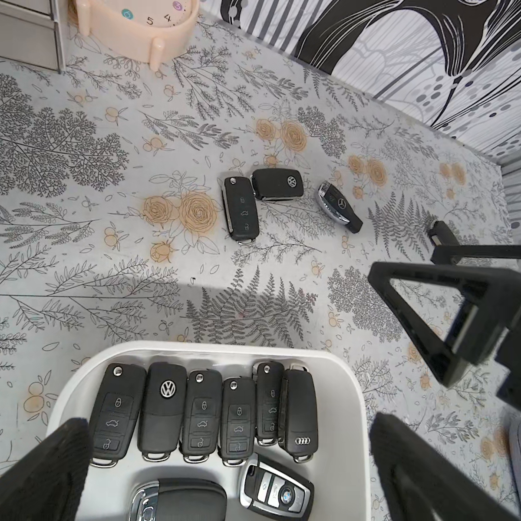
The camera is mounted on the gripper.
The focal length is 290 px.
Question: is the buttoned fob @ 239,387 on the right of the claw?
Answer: Yes

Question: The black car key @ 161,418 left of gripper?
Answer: Yes

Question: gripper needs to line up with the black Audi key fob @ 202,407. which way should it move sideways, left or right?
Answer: Left

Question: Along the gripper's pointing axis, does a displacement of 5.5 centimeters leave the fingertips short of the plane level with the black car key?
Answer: Yes

